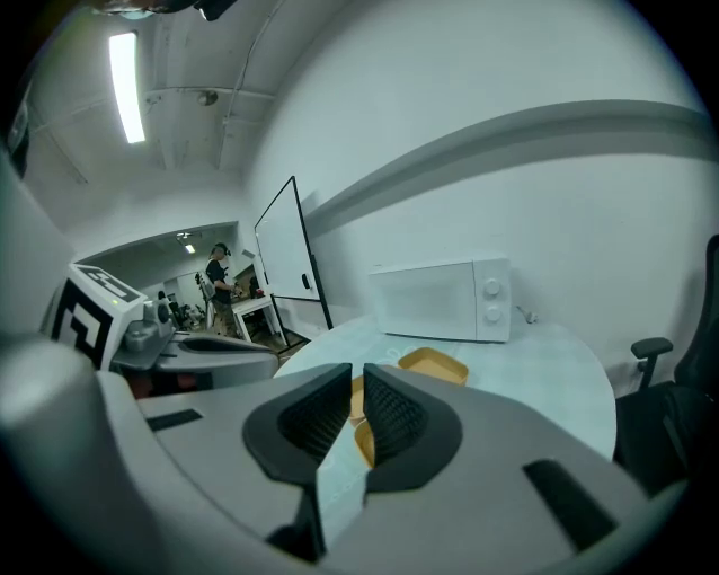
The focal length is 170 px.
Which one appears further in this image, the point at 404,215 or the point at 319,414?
the point at 404,215

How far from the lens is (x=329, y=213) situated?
4.264ft

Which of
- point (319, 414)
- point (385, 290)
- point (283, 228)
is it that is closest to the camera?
point (319, 414)

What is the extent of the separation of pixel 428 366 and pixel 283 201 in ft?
4.566

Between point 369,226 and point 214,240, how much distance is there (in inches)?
153.41

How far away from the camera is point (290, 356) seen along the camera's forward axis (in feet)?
6.836

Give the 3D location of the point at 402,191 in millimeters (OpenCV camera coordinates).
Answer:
(238, -525, 837)

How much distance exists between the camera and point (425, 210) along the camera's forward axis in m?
0.789

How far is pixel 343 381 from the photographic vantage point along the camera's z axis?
89mm

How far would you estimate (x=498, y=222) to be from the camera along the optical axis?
57.4 centimetres

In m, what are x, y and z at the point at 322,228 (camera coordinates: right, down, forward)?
(-0.320, -0.517, 1.418)

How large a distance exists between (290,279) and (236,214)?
81.03 inches

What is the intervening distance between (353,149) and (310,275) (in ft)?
2.743

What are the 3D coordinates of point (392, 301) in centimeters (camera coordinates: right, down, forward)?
(11.8, 5.0, 59.6)

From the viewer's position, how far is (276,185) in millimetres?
1509

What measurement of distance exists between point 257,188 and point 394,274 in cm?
241.1

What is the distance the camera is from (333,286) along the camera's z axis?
1551 mm

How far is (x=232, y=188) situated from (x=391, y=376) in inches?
139.68

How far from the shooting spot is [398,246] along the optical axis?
96.6 centimetres

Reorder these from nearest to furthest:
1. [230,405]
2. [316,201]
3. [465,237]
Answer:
[230,405]
[465,237]
[316,201]

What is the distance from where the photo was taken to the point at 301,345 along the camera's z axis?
2.322 m

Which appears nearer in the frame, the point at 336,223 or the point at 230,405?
the point at 230,405

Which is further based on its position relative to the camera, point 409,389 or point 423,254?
point 423,254
